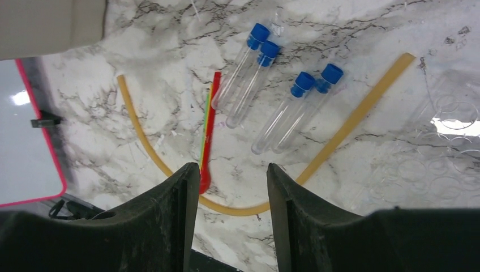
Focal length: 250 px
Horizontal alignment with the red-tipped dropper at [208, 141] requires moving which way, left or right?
Left
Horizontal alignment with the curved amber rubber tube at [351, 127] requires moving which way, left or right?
Right
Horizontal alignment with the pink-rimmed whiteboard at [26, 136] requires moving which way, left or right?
Left
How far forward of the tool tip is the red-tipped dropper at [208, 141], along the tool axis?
7.9 centimetres
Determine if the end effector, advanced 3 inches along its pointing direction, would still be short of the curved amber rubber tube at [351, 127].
No
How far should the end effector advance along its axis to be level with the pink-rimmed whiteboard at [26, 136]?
17.5 centimetres
